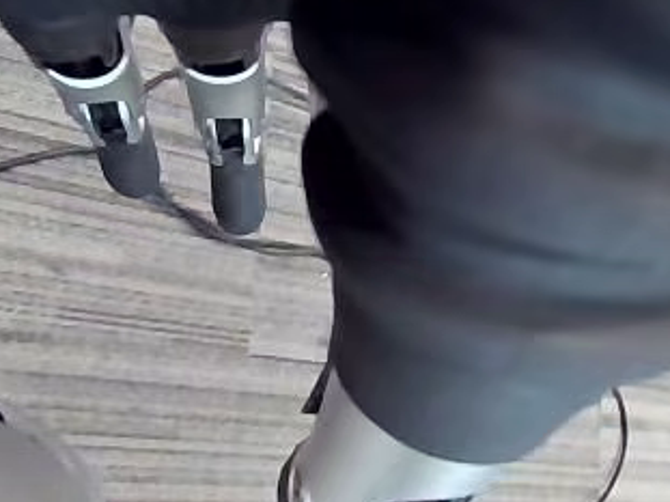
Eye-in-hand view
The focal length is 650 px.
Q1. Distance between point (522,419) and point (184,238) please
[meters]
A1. About 0.544 m

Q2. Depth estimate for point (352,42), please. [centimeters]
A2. About 7.4 cm

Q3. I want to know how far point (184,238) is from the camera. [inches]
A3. About 24.3 in

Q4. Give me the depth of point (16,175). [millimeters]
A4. About 562 mm

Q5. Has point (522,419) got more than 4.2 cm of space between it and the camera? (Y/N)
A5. Y

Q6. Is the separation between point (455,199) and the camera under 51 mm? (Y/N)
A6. N

